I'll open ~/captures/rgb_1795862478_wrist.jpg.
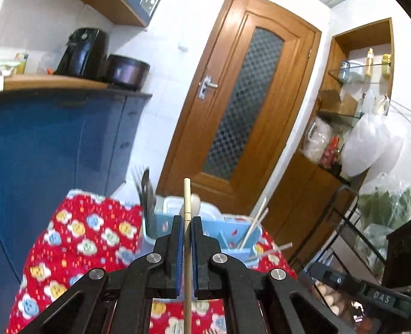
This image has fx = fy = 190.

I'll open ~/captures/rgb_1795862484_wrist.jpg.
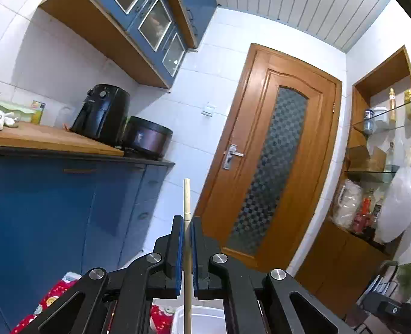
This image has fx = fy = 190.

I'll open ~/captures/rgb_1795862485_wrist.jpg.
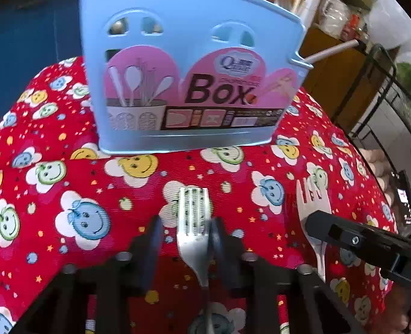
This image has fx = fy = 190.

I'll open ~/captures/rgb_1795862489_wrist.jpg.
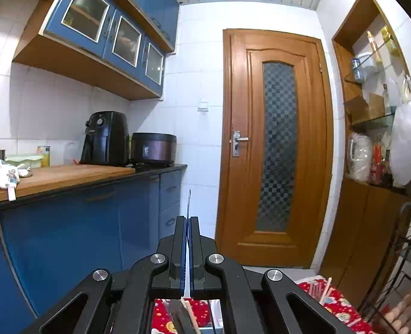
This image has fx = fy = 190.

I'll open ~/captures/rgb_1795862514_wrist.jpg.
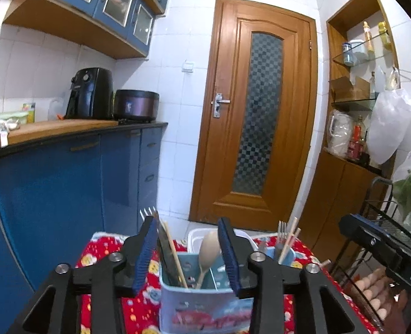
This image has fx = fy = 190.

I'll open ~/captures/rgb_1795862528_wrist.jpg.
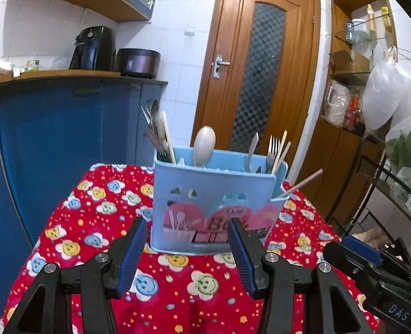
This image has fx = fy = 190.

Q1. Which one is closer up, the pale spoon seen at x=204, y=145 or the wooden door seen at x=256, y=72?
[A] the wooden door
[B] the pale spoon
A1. B

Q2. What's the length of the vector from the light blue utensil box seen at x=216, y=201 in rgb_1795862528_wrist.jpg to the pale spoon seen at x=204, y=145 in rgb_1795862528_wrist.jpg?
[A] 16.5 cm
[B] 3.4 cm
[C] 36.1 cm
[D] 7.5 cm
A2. D

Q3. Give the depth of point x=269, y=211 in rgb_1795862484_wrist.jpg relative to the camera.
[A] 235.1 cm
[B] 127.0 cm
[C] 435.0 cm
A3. B

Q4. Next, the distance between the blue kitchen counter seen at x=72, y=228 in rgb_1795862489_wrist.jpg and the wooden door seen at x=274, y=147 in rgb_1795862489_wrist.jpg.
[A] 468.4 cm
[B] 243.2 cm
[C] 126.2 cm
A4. C

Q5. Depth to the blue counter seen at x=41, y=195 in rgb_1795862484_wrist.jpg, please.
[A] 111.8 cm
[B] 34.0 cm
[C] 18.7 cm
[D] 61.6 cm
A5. B

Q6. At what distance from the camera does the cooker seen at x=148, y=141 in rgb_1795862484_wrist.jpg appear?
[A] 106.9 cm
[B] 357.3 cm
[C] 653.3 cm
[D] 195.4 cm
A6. A

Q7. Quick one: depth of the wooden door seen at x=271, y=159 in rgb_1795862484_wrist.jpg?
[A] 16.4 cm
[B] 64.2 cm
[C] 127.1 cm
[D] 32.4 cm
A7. C

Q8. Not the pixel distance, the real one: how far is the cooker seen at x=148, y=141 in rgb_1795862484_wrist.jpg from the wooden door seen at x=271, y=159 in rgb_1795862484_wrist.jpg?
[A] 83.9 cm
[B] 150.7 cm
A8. A

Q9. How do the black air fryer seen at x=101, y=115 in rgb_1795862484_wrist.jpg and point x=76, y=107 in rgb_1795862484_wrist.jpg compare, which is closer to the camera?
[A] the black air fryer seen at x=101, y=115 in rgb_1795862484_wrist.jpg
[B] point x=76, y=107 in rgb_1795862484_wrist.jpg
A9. A

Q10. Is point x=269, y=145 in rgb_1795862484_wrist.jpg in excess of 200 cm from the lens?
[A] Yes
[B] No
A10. B

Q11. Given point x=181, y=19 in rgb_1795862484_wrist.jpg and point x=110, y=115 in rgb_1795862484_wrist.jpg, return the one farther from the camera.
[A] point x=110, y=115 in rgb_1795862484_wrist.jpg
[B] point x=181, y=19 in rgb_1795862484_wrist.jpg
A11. B

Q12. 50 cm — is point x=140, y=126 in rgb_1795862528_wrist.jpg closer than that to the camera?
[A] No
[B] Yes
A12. A

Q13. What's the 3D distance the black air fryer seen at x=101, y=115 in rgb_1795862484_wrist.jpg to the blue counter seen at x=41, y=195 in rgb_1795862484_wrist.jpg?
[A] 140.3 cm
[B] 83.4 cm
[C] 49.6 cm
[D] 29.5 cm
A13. C

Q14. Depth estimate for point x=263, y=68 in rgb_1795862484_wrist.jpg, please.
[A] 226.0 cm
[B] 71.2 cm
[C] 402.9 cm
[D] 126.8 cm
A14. D

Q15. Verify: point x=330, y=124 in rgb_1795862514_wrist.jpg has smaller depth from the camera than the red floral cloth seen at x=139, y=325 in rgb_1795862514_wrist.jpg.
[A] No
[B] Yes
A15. A

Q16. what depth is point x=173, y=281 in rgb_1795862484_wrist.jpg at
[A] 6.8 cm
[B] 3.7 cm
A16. A

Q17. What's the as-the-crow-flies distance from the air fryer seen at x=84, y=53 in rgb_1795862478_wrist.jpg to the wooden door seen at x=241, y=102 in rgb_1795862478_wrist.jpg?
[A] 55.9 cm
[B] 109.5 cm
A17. B

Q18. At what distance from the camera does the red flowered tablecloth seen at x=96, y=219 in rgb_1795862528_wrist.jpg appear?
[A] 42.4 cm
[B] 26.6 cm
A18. B

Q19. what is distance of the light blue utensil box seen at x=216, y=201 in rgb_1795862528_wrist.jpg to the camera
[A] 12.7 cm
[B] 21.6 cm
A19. B

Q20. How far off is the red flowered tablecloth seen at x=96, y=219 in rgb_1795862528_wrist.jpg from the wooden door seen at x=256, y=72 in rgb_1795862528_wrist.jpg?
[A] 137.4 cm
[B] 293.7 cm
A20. A

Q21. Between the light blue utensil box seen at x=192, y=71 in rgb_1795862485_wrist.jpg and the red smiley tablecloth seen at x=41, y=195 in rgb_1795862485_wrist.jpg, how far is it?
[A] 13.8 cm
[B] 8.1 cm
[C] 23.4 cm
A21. A

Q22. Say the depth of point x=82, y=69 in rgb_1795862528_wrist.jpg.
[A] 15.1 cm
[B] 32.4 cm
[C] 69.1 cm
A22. C

